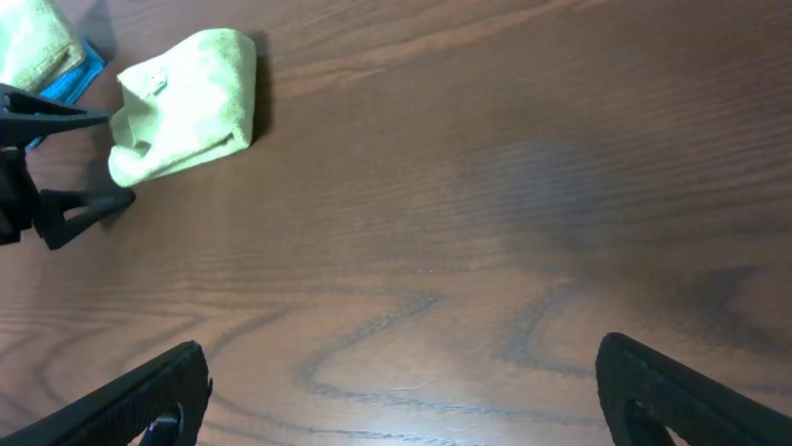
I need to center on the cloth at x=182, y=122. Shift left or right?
left
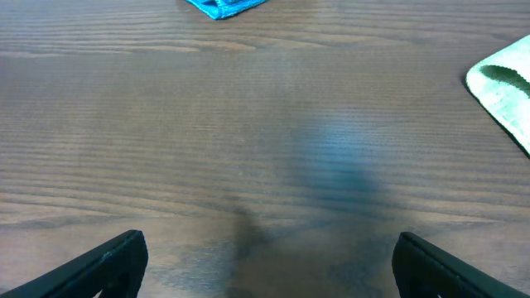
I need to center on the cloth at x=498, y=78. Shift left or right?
right
